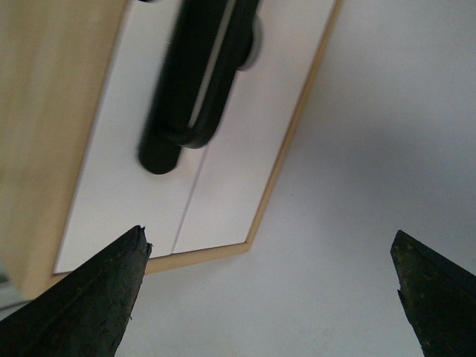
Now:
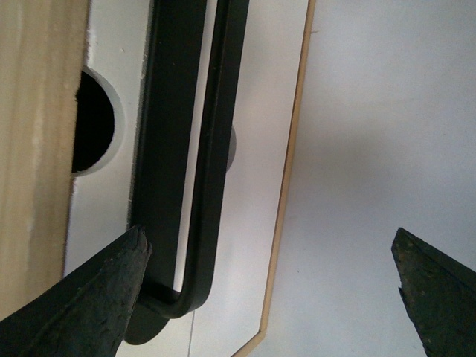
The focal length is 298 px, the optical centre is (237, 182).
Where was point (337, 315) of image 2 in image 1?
[317, 236]
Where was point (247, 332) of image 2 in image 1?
[235, 234]
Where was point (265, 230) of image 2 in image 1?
[270, 147]
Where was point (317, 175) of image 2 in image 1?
[328, 109]
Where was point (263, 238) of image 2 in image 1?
[267, 154]
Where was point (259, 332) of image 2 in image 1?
[245, 242]
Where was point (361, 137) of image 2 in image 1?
[375, 78]
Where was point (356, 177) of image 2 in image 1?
[363, 114]
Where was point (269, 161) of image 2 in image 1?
[287, 83]
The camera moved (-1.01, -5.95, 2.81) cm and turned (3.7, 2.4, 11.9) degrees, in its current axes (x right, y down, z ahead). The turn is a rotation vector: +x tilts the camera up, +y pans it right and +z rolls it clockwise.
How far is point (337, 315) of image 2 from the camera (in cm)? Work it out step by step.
In image 1: (317, 236)
Lens distortion: small
Corrected for the turn = (317, 236) rotated by (-3.7, -2.4, -11.9) degrees = (316, 239)
Disparity in y = 239 - 315 = -76 px
Pixels from centre = 239 - 182 = 57 px
Depth = (focal length * move down - pixels from centre * move ahead) / disparity = (298 * (-5.95) - 57 * 2.81) / (-76) = (-1773.1 - 160.17) / (-76) = -1933.27 / (-76) = 25.4 cm
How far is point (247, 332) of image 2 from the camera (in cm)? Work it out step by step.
In image 1: (235, 234)
Lens distortion: small
Corrected for the turn = (235, 234) rotated by (-3.7, -2.4, -11.9) degrees = (235, 255)
Disparity in y = 255 - 332 = -77 px
Pixels from centre = 255 - 182 = 73 px
Depth = (focal length * move down - pixels from centre * move ahead) / disparity = (298 * (-5.95) - 73 * 2.81) / (-77) = (-1773.1 - 205.13) / (-77) = -1978.23 / (-77) = 25.7 cm
